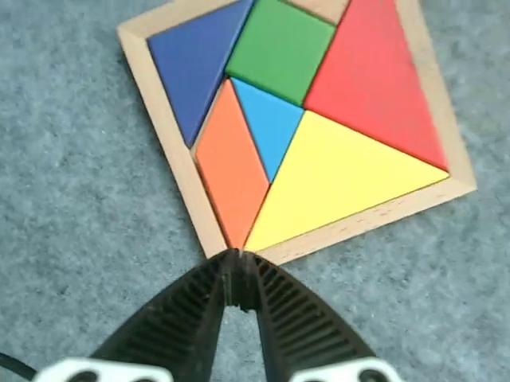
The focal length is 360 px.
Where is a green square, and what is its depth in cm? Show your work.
Pixel: (279, 48)
Edge pixels: (241, 32), (318, 66)
Apparent size = √((318 - 241)² + (66 - 32)²) = 84 px
Actual size ≈ 3.5 cm
Depth = focal length · actual size / apparent size = 360 · 3.5 / 84 = 15.0 cm
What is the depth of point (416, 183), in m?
0.154
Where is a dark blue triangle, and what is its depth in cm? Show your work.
Pixel: (191, 64)
Edge pixels: (148, 43), (224, 74)
Apparent size = √((224 - 148)² + (74 - 43)²) = 82 px
Actual size ≈ 3.4 cm
Depth = focal length · actual size / apparent size = 360 · 3.4 / 82 = 14.9 cm
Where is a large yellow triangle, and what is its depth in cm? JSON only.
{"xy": [343, 174], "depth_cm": 15.3}
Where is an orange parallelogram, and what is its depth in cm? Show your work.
Pixel: (232, 171)
Edge pixels: (201, 175), (258, 154)
Apparent size = √((258 - 201)² + (175 - 154)²) = 61 px
Actual size ≈ 2.6 cm
Depth = focal length · actual size / apparent size = 360 · 2.6 / 61 = 15.3 cm
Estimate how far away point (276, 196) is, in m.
0.154
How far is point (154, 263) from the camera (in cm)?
16.7
